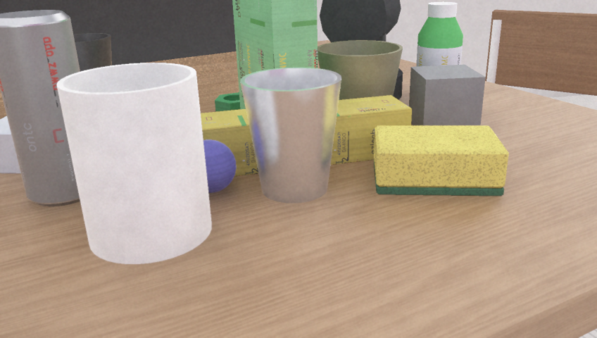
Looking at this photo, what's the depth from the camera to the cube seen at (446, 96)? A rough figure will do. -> Around 0.50 meters.
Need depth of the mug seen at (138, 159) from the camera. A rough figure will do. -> The camera is 0.30 meters from the mug seen at (138, 159).
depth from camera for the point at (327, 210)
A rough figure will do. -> It's 0.38 meters away.
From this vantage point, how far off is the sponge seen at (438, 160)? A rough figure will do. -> It's roughly 0.39 meters from the lens.
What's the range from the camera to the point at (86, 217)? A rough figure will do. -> Somewhere near 0.33 meters.
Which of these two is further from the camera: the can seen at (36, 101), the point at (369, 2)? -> The point at (369, 2), I'd say.
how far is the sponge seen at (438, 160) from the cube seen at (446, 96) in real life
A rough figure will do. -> Looks like 0.14 meters.
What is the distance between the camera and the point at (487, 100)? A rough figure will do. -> It's about 0.62 meters away.
